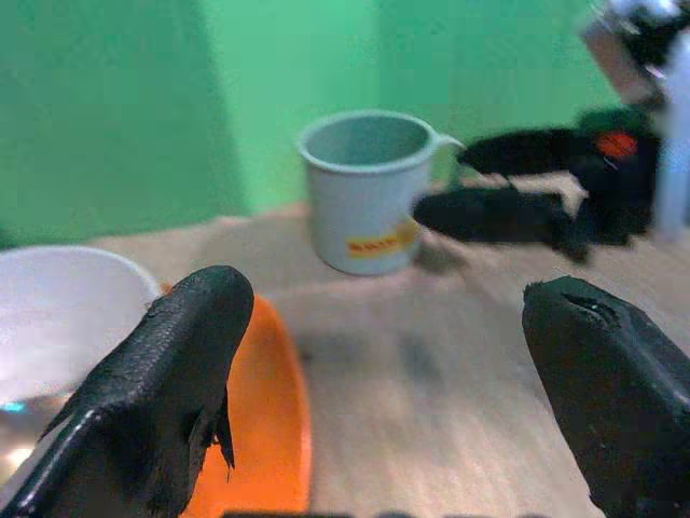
Quick one: the spot at (473, 267) or the mug at (367, 189), which is farther out from the camera?
Answer: Seen from the camera, of the mug at (367, 189) and the spot at (473, 267) the further one is the spot at (473, 267).
Guess how far the spot at (624, 399) is from the lens.
Answer: Relative to the camera, the spot at (624, 399) sits at a depth of 0.07 m.
Along the viewing direction, how far away is the spot at (468, 167)?
Answer: The scene depth at the spot at (468, 167) is 0.28 m.
Find the distance between the spot at (292, 123) and the camera.
Answer: The distance from the camera to the spot at (292, 123) comes out to 0.31 m.
Give the 3D distance separating the spot at (468, 167) and the spot at (459, 364).
Answer: The spot at (468, 167) and the spot at (459, 364) sit about 0.12 m from each other.
Report the depth difference of the spot at (122, 140) with respect to the spot at (459, 364).
Answer: Along the optical axis, the spot at (122, 140) lies beyond the spot at (459, 364) by 0.06 m.
Let me know the depth of the spot at (668, 305).
Answer: The distance from the camera to the spot at (668, 305) is 0.26 m.
